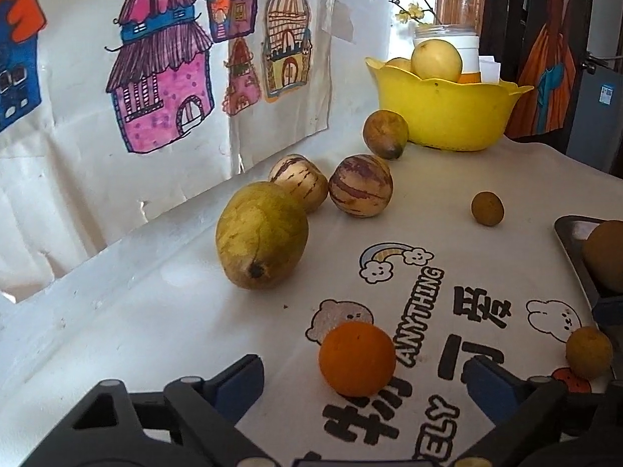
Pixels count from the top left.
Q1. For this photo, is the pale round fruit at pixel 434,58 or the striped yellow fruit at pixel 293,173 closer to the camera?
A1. The striped yellow fruit is the nearer one.

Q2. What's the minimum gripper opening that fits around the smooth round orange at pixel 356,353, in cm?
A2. About 3.2 centimeters across.

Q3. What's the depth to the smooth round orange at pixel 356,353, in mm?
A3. It's about 147 millimeters away.

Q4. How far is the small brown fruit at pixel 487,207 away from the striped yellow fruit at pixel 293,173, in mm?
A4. About 155 millimeters.

